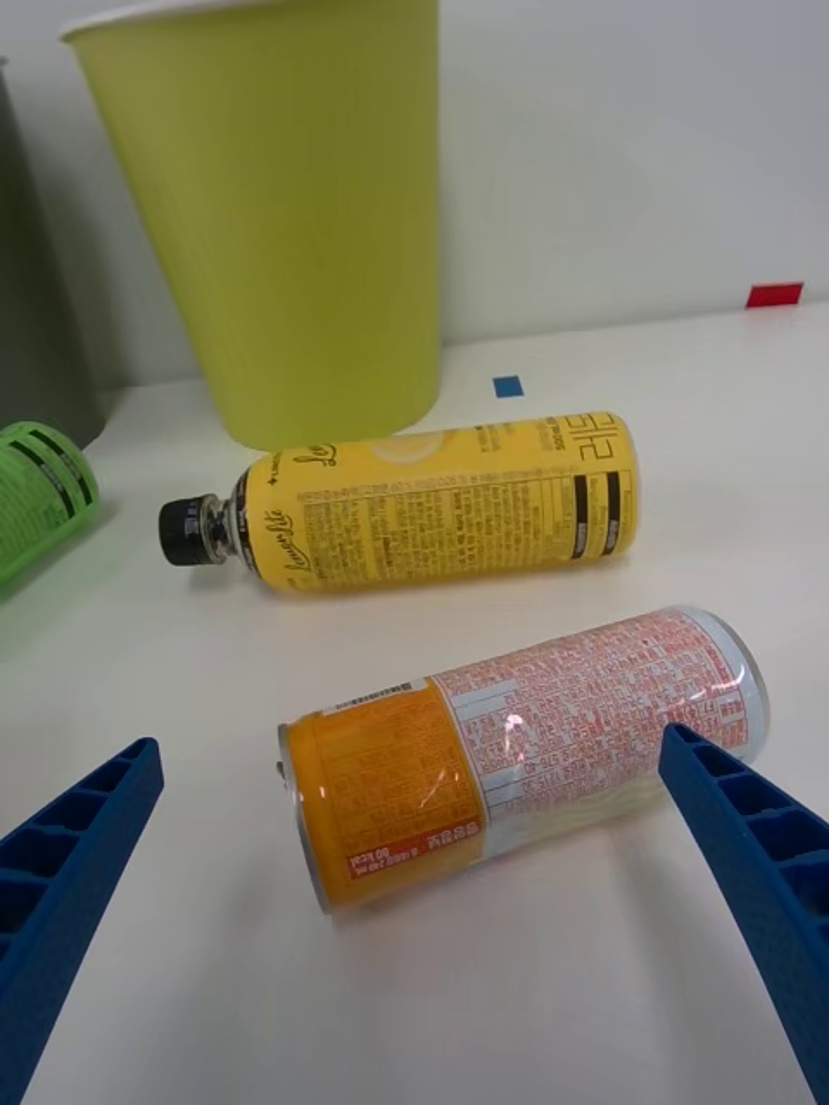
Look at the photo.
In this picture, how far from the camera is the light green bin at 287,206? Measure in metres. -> It's roughly 0.345 metres from the lens.
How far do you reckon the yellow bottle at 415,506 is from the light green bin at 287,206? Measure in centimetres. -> They're about 18.5 centimetres apart.
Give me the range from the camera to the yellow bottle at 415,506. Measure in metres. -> 0.276 metres from the camera.
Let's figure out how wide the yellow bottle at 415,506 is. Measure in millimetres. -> 70 millimetres or so.
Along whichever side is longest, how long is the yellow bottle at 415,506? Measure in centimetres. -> It measures roughly 20.5 centimetres.
